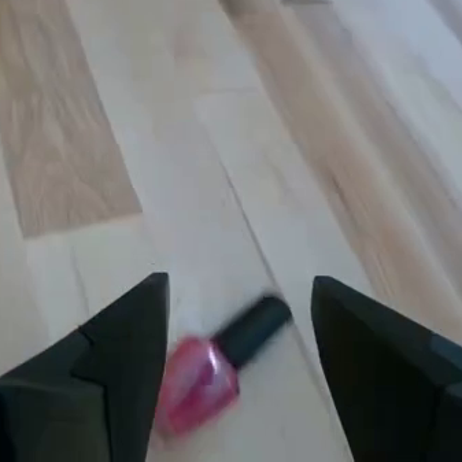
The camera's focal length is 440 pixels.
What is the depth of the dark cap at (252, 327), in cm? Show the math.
Real size ≈ 1.5 cm
Endpoints: (239, 314), (267, 342)
Apparent size = √((267 - 239)² + (342 - 314)²) = 40 px
Distance = focal length × real size / apparent size = 440 × 1.5 / 40 = 16.5 cm
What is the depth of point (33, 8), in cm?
21.3
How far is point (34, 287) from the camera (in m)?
0.16
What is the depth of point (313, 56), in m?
0.26
